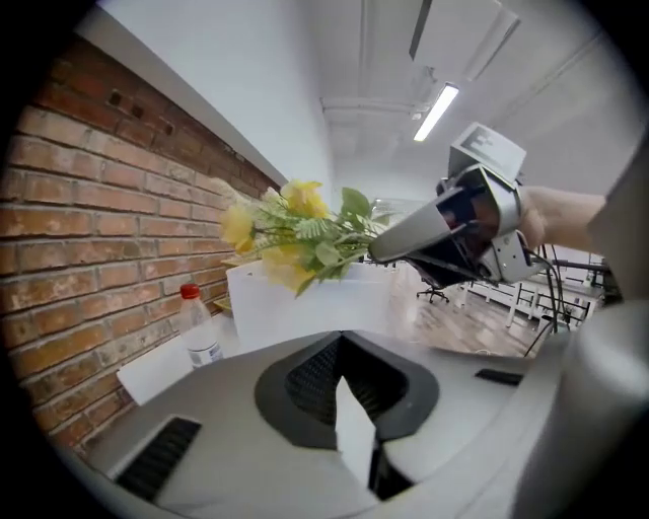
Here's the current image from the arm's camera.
**What distance is point (419, 315) from the camera at in m? Number only.**
2.03

**depth of point (449, 217)
(Unit: m) Number only.**
0.11

**At what distance from the camera does point (342, 129) appear in m? Number only.**
2.17

**Of the two, point (363, 174) and point (280, 294), which is closest to the camera?**
point (280, 294)

**Could you estimate how far point (406, 306) is from the camera in m? Number only.**
2.36

